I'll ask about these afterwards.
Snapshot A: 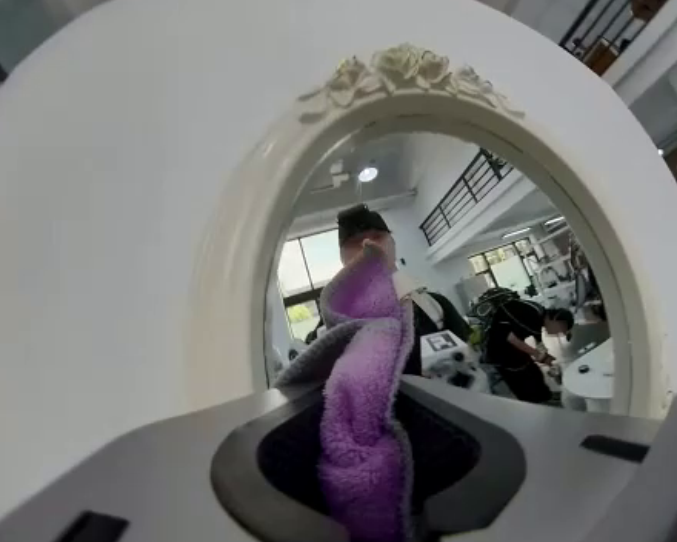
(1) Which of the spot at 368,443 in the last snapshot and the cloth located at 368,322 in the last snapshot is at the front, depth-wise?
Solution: The spot at 368,443 in the last snapshot, I think.
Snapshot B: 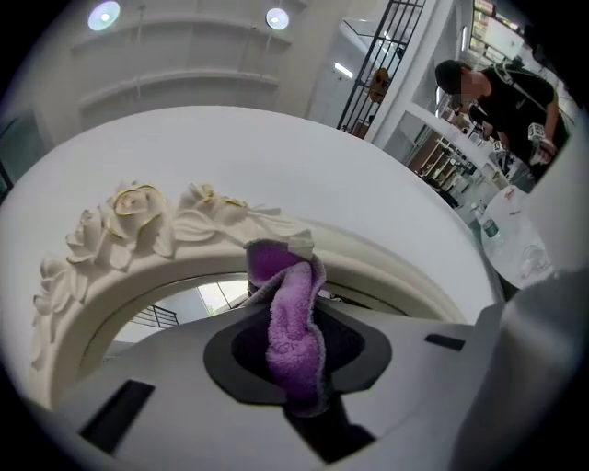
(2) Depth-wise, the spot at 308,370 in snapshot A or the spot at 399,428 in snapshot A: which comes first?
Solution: The spot at 399,428 in snapshot A is closer to the camera.
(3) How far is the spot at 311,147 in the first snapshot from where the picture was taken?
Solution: Around 186mm.
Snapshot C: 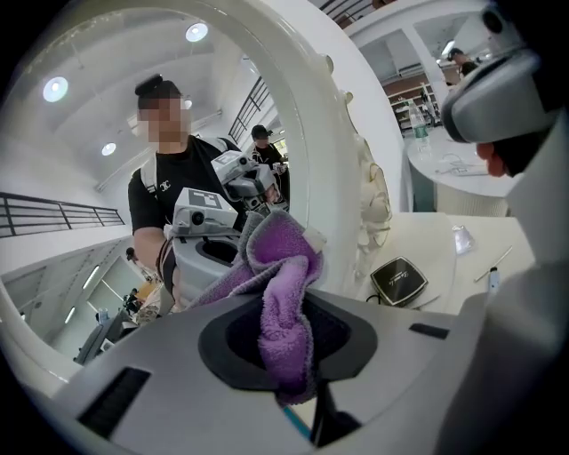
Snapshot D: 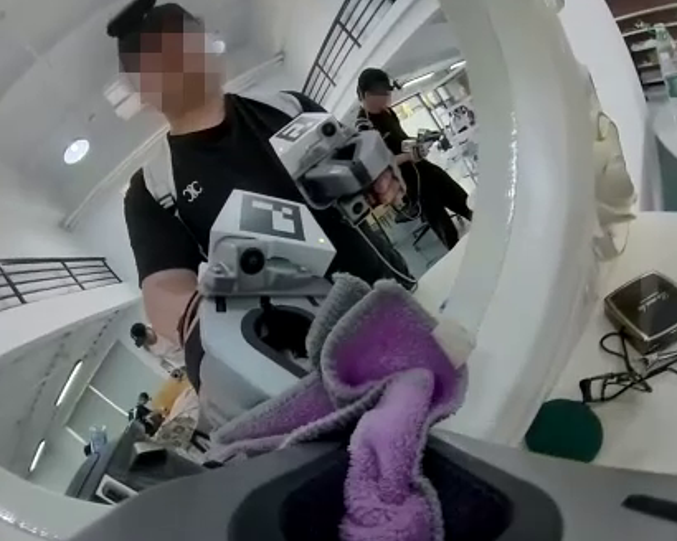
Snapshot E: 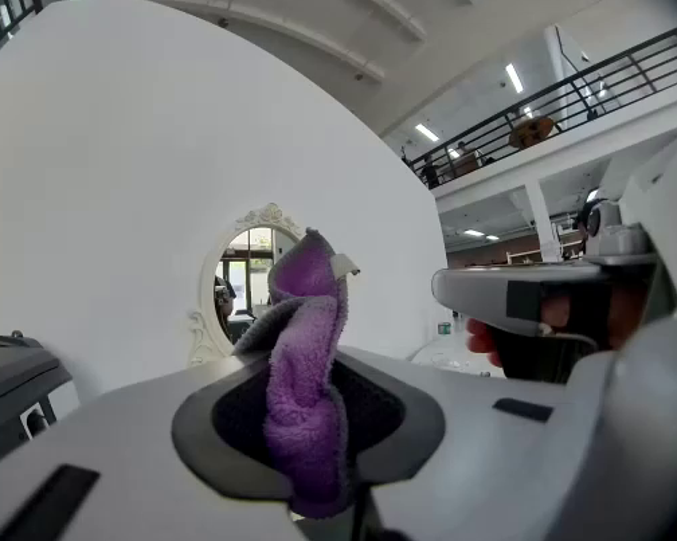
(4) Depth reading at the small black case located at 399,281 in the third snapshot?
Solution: I'd say 144mm.
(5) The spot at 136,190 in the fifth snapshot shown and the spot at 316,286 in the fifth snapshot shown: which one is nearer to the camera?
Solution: Should be the spot at 316,286 in the fifth snapshot shown.
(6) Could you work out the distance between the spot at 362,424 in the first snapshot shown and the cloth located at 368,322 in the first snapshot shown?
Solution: My estimate is 41mm.
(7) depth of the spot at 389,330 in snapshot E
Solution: 1252mm or so.
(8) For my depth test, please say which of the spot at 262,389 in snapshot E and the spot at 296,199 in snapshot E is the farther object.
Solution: The spot at 296,199 in snapshot E lies farther out.
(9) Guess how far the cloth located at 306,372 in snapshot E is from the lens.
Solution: About 80mm from the camera.
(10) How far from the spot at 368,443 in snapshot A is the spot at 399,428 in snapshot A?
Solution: roughly 13mm
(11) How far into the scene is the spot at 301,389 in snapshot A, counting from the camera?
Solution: 91mm, roughly.
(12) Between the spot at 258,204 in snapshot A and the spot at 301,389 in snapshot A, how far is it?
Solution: Best guess: 128mm.
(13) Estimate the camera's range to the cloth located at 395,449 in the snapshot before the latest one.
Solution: About 67mm from the camera.
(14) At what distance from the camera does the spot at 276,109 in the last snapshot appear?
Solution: About 896mm.
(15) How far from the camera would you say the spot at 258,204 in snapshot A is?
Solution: Approximately 163mm.
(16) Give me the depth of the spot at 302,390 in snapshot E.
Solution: 78mm from the camera.
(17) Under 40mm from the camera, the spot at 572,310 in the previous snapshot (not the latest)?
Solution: no
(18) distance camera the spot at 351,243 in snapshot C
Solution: Estimated at 119mm.
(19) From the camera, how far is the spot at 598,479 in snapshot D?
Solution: I'd estimate 29mm.
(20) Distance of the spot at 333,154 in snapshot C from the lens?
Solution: The spot at 333,154 in snapshot C sits about 108mm away.
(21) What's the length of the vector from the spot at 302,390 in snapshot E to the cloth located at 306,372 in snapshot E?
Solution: Close to 8mm.
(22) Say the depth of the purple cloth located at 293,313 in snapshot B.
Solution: The purple cloth located at 293,313 in snapshot B sits about 78mm away.
